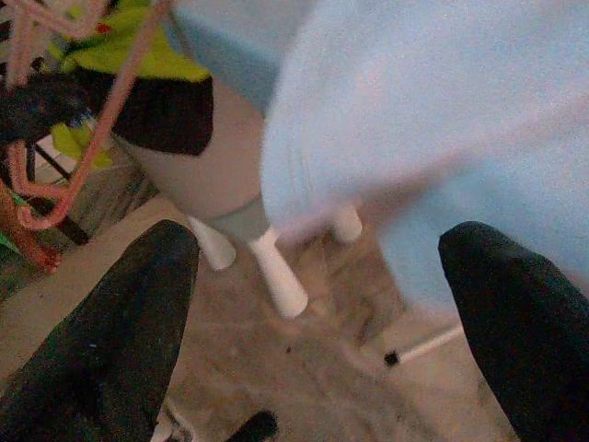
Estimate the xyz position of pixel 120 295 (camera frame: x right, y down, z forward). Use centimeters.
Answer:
(-3.1, 1.4, 6.6)

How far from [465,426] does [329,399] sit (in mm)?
258

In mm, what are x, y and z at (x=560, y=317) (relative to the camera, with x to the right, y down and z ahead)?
(44, 16, 62)

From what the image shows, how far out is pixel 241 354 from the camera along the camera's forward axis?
0.886m

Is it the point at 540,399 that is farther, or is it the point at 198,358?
the point at 198,358

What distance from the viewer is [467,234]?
9.2 cm

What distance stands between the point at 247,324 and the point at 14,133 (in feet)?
2.464

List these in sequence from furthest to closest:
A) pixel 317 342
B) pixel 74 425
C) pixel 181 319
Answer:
pixel 317 342 → pixel 181 319 → pixel 74 425

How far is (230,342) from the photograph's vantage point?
0.911m

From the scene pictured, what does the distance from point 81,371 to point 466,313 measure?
0.264 ft

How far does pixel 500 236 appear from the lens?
8.8cm

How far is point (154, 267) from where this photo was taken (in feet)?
0.249

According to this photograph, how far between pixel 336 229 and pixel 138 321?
89.8cm

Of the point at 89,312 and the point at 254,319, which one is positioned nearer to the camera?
the point at 89,312

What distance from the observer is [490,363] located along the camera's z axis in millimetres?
79

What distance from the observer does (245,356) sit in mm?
879

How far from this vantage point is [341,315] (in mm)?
881

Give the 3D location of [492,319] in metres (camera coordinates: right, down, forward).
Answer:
(0.042, 0.021, 0.079)

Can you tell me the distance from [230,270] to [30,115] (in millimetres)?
819

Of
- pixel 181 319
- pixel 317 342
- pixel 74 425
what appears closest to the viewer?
pixel 74 425

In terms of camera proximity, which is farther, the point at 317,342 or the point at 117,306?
the point at 317,342

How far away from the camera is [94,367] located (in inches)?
2.21
